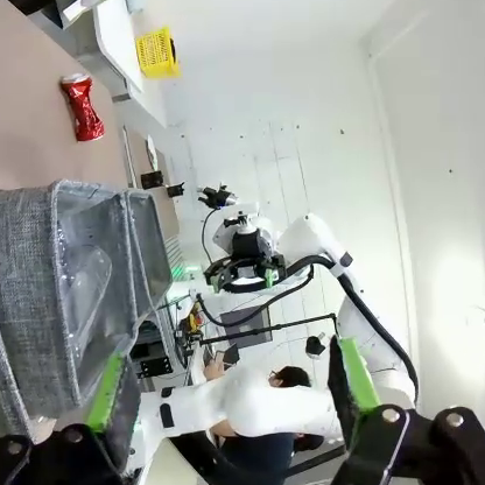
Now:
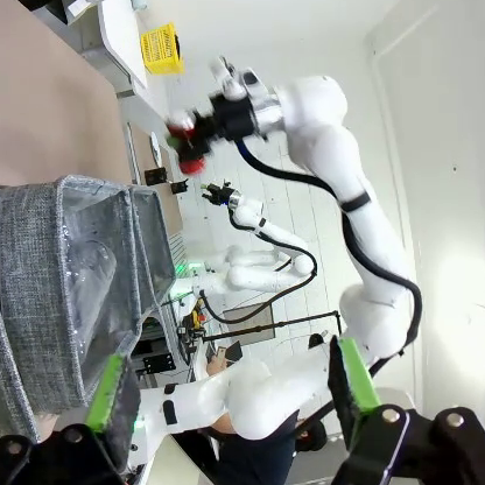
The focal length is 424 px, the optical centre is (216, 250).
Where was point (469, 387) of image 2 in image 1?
[466, 388]
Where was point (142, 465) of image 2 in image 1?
[140, 469]
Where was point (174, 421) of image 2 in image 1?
[171, 424]
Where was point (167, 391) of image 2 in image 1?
[164, 394]
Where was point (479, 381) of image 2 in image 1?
[477, 382]
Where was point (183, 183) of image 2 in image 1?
[179, 187]
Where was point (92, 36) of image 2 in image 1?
[88, 41]
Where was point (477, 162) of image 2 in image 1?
[473, 164]
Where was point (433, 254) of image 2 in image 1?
[429, 256]
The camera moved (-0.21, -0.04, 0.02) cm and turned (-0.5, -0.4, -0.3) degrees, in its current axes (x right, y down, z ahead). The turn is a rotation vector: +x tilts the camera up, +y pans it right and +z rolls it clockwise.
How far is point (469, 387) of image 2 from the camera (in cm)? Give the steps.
Same point in image 1: (466, 388)
Lens distortion: too large to triangulate
Depth by eye ≈ 270.0 cm
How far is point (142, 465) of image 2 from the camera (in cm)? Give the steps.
Same point in image 1: (140, 469)
Lens distortion: too large to triangulate
Depth by eye ≈ 92.3 cm
